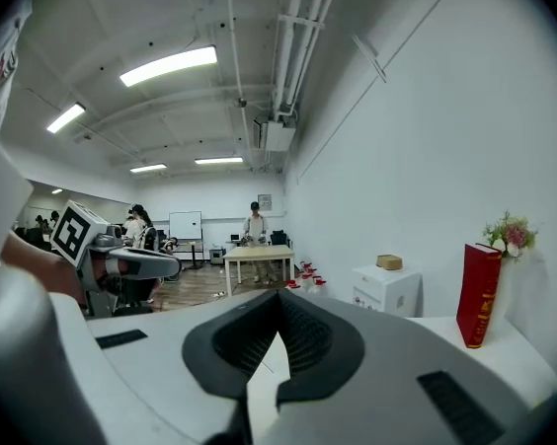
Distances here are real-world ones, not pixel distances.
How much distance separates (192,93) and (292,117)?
189.0 cm

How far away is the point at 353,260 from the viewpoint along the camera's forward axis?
4.353 feet

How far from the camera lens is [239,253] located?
7.497ft

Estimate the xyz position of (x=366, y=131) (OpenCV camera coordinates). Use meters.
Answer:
(0.714, -0.722, 0.978)

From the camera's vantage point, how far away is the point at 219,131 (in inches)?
122.46

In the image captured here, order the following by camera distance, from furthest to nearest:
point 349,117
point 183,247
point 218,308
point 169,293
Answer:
1. point 183,247
2. point 169,293
3. point 349,117
4. point 218,308

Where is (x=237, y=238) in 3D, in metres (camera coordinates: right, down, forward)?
(-1.266, 0.495, 4.541)

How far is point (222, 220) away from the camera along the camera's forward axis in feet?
15.65

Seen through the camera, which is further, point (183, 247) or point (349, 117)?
point (183, 247)

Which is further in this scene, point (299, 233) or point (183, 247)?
point (183, 247)

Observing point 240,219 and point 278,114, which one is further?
point 240,219

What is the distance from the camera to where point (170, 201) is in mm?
4540

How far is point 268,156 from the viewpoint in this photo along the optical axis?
392.5 centimetres

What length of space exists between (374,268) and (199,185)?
5.28 meters

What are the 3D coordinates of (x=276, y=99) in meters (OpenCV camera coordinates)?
(-0.036, -1.772, 1.763)

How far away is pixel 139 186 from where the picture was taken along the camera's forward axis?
4362 millimetres

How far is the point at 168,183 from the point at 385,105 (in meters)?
6.05

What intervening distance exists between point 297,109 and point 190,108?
2023 mm

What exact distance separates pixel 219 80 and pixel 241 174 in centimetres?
313.1

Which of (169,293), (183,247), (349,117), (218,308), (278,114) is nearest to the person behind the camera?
(218,308)

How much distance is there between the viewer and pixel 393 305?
1.955 feet

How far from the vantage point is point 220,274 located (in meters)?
3.55

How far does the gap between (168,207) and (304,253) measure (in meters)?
4.77
